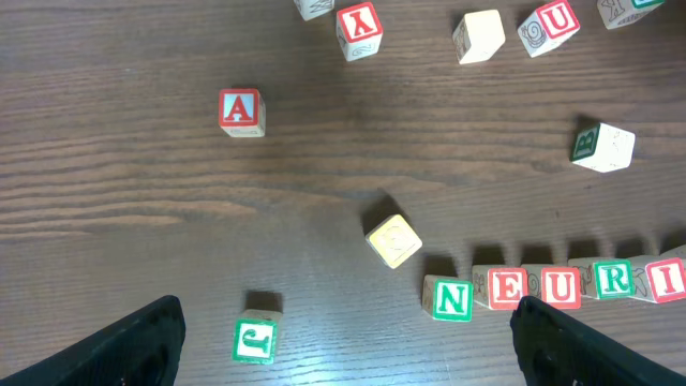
Estimate the distance from the camera to the cube seen at x=241, y=113.
(A) 7.4 inches (B) 10.4 inches (C) 5.2 inches
(B)
how far is it the surface at x=123, y=82 to the cube seen at x=241, y=113
(A) 3.2 inches (B) 4.7 inches
(B)
Length of the straight line joining the surface at x=47, y=339 and the surface at x=180, y=177?
(A) 10.2 inches (B) 6.3 inches
(B)
Please tell me the depth of the surface at x=47, y=339 as seen from the camera.
(A) 5.4 inches (B) 2.8 inches (C) 10.6 inches
(C)
What is the depth value of the surface at x=233, y=110?
(A) 22.0 inches (B) 46.7 inches (C) 10.4 inches
(C)
Depth estimate for the surface at x=180, y=177, please.
(A) 23.5 inches (B) 11.3 inches
(B)
the depth at the surface at x=281, y=27?
(A) 5.9 inches (B) 12.1 inches
(B)
